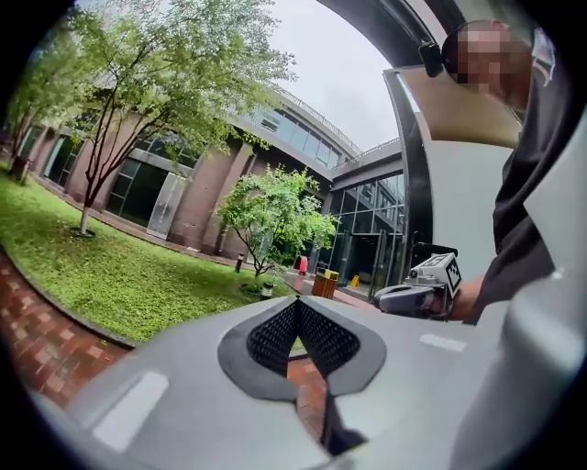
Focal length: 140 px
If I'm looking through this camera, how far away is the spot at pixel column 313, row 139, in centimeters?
It's 672.8 centimeters away.
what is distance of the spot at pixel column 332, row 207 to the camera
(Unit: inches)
280.9 inches from the camera.
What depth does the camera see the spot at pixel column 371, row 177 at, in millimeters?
About 5305 millimeters.
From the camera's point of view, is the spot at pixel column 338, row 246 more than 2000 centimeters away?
No
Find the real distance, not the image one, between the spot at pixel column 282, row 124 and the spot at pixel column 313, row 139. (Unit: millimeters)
Estimated: 1815 millimeters.
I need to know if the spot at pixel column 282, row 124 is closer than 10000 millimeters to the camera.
Yes
